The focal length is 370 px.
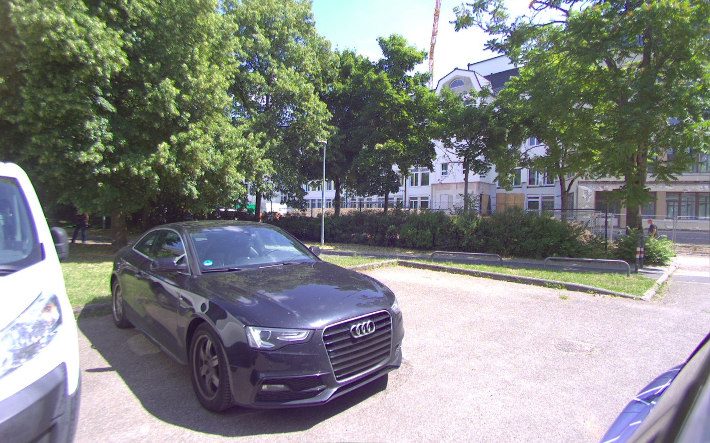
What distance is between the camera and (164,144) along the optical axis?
963 centimetres

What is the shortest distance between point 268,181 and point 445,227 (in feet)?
26.4

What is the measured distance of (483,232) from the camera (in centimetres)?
1448

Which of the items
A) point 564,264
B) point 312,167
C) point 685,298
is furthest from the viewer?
point 312,167

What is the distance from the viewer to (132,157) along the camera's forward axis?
983cm

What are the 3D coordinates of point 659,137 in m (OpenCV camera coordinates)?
(9.41, -2.33, 11.16)

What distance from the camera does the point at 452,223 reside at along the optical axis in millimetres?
14875

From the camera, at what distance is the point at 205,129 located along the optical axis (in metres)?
11.9

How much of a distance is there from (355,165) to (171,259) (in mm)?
13998

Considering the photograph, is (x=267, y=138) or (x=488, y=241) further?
(x=267, y=138)

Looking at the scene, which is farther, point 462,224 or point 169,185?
point 462,224

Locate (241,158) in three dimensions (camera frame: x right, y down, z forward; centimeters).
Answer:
(-370, -193, 1250)

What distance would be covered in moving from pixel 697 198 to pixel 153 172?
51060 millimetres

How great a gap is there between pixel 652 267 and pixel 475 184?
3608cm

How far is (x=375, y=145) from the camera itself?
16351 millimetres

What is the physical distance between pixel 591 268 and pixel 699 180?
114 feet

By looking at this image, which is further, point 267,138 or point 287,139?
point 287,139

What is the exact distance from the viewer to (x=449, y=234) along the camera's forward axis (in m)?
15.3

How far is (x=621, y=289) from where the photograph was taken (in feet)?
23.4

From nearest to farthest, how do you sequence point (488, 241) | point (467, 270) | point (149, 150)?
point (467, 270) → point (149, 150) → point (488, 241)

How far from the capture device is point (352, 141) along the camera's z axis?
60.9ft

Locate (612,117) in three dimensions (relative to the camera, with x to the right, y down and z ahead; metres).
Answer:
(8.17, -3.01, 11.46)

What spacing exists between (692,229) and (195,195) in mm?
43062
